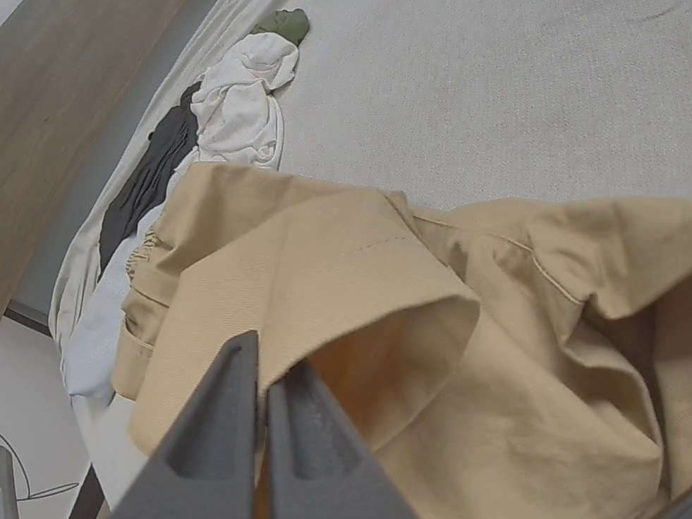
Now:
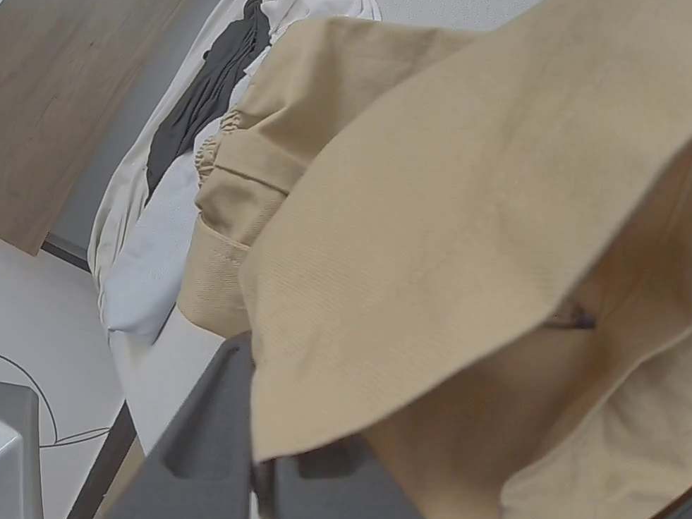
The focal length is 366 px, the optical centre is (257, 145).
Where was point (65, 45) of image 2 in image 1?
[22, 121]
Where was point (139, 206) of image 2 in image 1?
[93, 279]
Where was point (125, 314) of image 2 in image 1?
[84, 380]
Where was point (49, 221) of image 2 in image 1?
[11, 288]
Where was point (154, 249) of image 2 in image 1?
[106, 324]
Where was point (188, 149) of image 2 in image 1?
[132, 233]
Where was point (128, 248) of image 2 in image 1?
[84, 321]
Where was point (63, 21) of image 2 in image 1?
[19, 97]
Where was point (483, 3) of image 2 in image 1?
[352, 129]
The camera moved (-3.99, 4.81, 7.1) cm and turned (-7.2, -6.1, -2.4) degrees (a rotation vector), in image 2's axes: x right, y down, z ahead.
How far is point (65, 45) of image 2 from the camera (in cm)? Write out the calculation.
Match in image 1: (22, 121)
Lens distortion: too large to triangulate
Depth ≈ 82.0 cm
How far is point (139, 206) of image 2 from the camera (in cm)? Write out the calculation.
Match in image 1: (93, 279)
Lens distortion: too large to triangulate
Depth ≈ 63.1 cm
